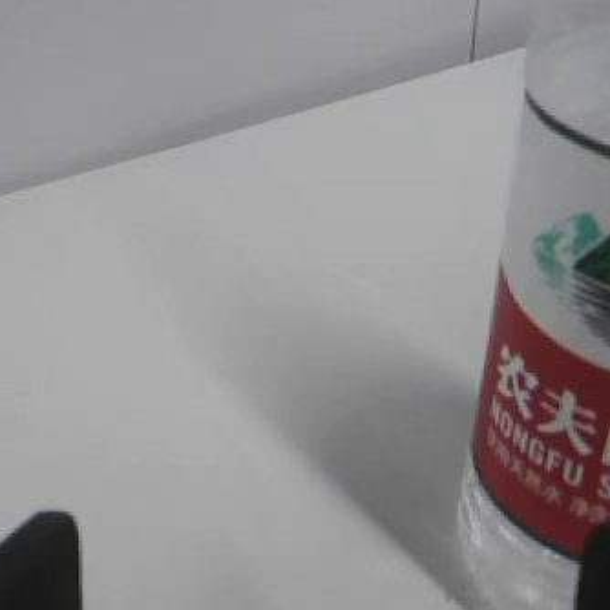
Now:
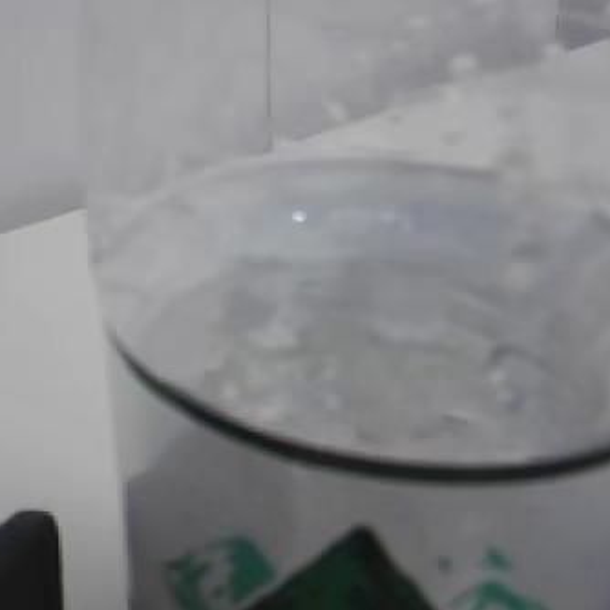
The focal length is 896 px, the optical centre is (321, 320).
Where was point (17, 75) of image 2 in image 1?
out of view
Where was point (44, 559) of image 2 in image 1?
on the gripper
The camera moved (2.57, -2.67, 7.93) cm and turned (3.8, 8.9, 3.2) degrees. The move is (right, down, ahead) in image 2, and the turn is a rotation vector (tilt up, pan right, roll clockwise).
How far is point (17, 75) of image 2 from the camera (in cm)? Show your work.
Match in image 1: out of view, so can't triangulate
Estimated depth ≈ 35.9 cm
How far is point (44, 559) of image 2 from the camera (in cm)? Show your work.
Match in image 1: it moves with the camera, so can't triangulate
Estimated depth ≈ 11.1 cm
